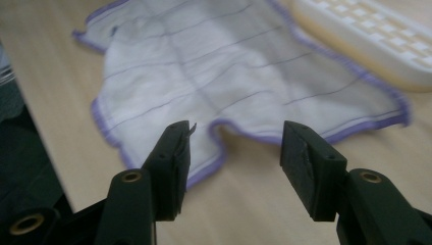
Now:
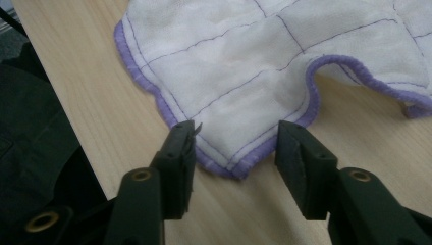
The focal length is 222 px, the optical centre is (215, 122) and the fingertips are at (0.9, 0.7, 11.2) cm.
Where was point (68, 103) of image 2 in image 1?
[57, 157]
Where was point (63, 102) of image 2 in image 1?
[54, 157]
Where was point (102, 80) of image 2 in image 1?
[82, 139]
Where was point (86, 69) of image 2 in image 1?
[70, 132]
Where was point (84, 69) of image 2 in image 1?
[69, 132]
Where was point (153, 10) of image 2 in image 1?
[119, 89]
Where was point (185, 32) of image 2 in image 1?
[142, 102]
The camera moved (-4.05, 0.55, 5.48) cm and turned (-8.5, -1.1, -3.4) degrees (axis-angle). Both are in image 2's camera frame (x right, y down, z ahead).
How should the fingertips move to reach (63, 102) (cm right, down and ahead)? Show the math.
Match in image 1: (54, 157)
Lens distortion: small, but the shift is too small to rely on once the turn is undone
Depth by eye ≈ 12.8 cm
Right of the camera = (x − centre x) × depth ÷ focal length = (63 − 215) × 12.8 ÷ 222 = -8.8 cm
Down from the camera = (y − centre y) × depth ÷ focal length = (102 − 122) × 12.8 ÷ 222 = -1.2 cm
Offset = (right, down, depth) − fingertips = (-8.8, -1.2, 12.8) − (0.9, 0.7, 11.2) = (-9.7, -1.9, 1.6) cm
If I closed now, would that point be between the fingertips? no
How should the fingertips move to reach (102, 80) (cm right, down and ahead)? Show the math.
Match in image 1: (82, 139)
Lens distortion: small
Without the rotation = (82, 139) rotated by (8.5, 1.1, 3.4) degrees = (88, 98)
Disparity in y = 98 − 80 = 18 px
Pixels from centre = 98 − 122 = -24 px
Depth = (focal length × move down − pixels from centre × move ahead) ÷ disparity = (222 × 0.55 − (-24) × 5.48) ÷ 18 = (122.1 − (-131.52)) ÷ 18 = 253.62 ÷ 18 = 14.1 cm
Right of the camera = (x − centre x) × depth ÷ focal length = (102 − 215) × 14.1 ÷ 222 = -7.2 cm
Down from the camera = (y − centre y) × depth ÷ focal length = (80 − 122) × 14.1 ÷ 222 = -2.7 cm
Offset = (right, down, depth) − fingertips = (-7.2, -2.7, 14.1) − (0.9, 0.7, 11.2) = (-8.1, -3.4, 2.9) cm
If I closed now, would that point be between the fingertips? no
